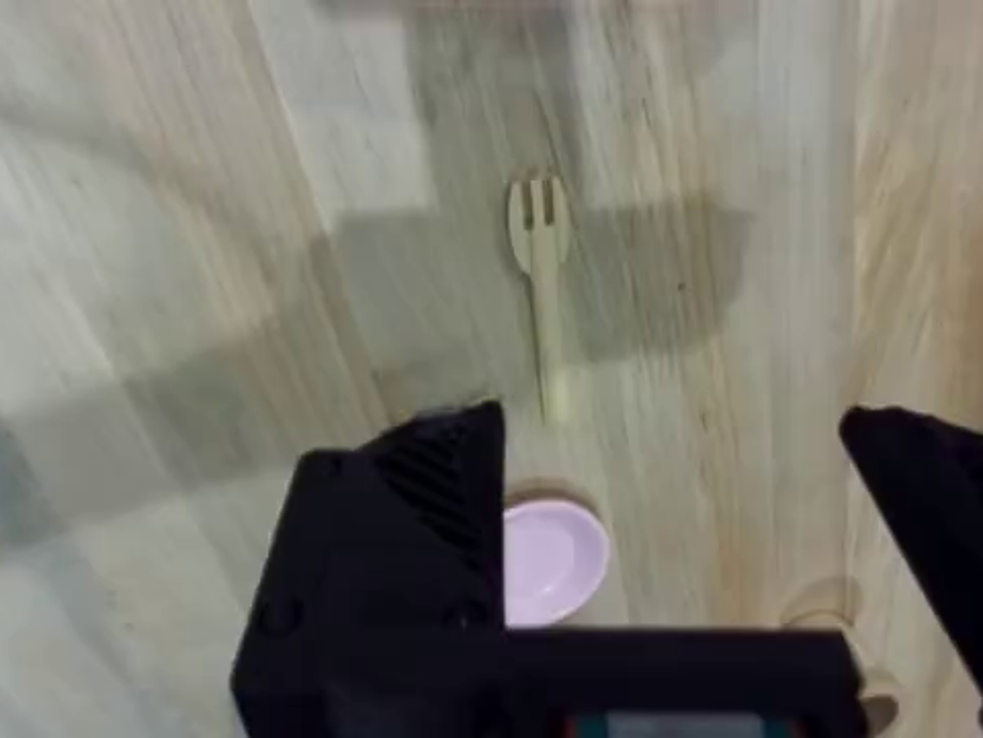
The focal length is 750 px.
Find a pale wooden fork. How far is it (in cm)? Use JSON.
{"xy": [539, 201], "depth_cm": 29.7}
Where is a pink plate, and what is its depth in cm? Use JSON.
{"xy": [558, 542], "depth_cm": 37.2}
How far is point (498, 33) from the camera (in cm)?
26.8
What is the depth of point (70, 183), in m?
0.25
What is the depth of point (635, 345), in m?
0.34
